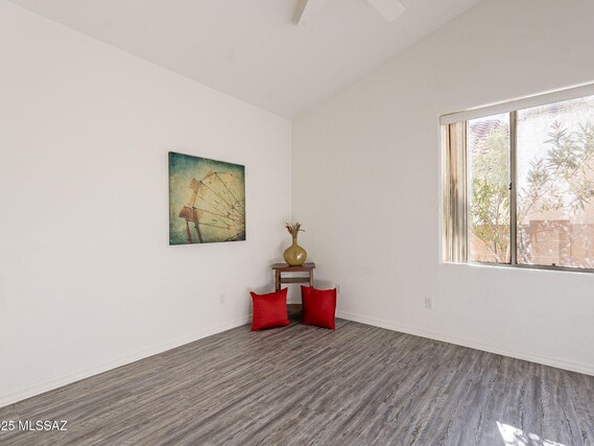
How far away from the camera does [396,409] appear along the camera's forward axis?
2102mm

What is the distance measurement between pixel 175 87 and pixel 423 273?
3.25 m

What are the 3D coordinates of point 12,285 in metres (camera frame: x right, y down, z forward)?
(-1.99, 0.44, 2.30)

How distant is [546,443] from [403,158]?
271 centimetres

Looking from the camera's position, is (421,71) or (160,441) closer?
(160,441)

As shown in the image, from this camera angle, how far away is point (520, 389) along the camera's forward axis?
231cm

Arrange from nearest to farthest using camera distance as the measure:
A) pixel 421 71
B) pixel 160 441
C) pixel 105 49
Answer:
pixel 160 441 < pixel 105 49 < pixel 421 71

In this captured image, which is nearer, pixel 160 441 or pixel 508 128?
pixel 160 441

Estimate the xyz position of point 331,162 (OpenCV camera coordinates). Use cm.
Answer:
(47, -80, 417)

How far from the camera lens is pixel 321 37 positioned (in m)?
3.11

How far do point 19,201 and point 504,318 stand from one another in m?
4.12

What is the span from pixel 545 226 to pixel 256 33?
3203 millimetres

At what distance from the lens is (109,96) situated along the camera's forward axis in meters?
2.77

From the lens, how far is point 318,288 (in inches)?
172

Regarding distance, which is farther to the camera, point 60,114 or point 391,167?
point 391,167

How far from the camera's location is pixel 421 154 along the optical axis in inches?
135

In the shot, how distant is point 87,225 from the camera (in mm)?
2655

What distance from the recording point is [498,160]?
308cm

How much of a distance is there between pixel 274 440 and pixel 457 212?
9.02 ft

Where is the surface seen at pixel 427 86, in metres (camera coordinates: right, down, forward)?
(1.43, -1.49, 3.38)

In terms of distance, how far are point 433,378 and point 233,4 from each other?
11.3 ft

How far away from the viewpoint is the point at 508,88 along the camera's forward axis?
288 cm

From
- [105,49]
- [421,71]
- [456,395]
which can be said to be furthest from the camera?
[421,71]
